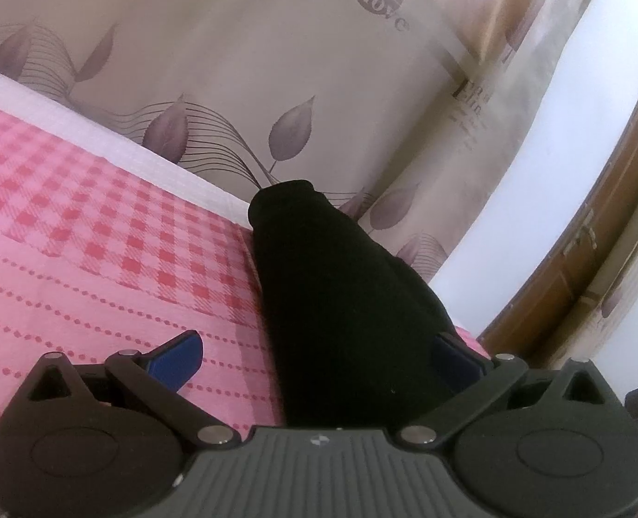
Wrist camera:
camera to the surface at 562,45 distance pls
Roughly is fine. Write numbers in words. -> Forty-four centimetres.
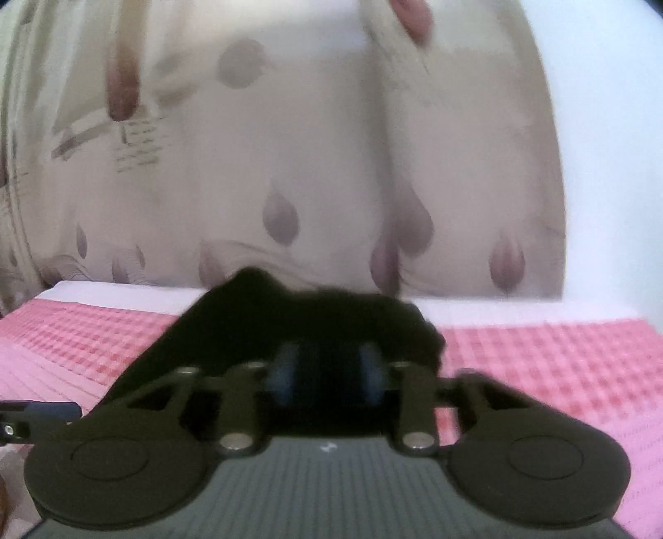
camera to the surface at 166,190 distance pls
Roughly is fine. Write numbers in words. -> Forty-two centimetres.
